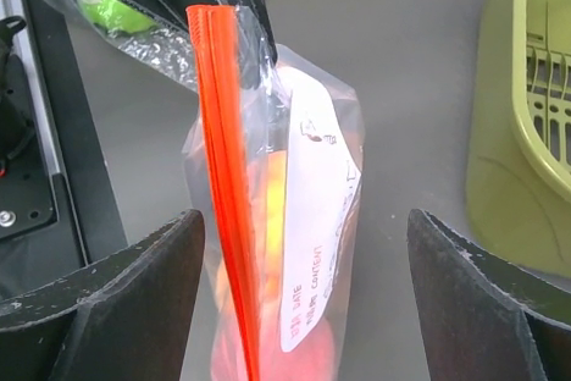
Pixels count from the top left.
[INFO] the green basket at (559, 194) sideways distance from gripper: Right 15.2 cm
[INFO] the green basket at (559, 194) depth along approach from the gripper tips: 8.8 cm
